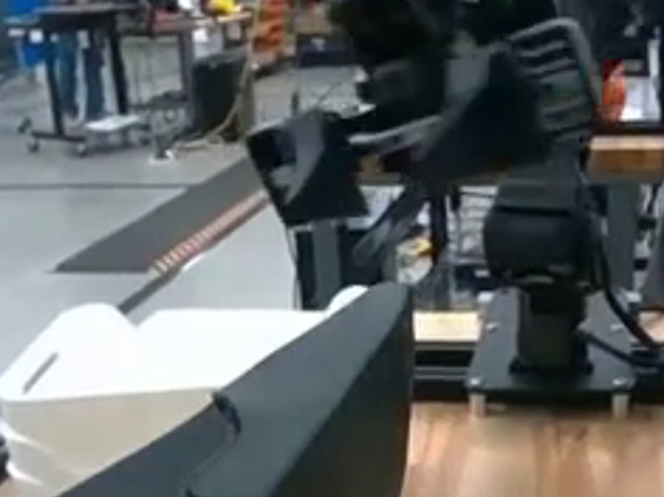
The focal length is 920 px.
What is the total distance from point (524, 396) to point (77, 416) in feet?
1.098

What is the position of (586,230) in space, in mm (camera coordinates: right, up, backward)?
(188, 13, -660)

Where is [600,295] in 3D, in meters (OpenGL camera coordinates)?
(0.217, -0.039, -0.722)

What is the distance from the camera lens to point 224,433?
71 mm

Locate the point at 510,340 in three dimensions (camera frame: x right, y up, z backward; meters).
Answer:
(0.151, -0.077, -0.767)

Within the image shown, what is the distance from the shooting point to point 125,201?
4.674 meters

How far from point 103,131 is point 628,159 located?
4.408 m

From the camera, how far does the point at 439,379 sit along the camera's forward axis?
2.417 feet

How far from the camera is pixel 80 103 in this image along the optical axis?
18.655 feet

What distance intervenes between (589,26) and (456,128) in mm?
97

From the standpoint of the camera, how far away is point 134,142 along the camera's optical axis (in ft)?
18.687

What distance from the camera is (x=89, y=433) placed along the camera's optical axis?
0.503m

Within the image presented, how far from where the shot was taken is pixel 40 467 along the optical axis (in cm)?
50.9

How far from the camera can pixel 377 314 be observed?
0.314 ft

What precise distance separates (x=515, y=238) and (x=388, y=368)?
59.9cm

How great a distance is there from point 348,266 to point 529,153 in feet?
5.268

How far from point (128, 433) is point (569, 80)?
0.934ft

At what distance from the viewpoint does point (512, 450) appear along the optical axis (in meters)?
0.648
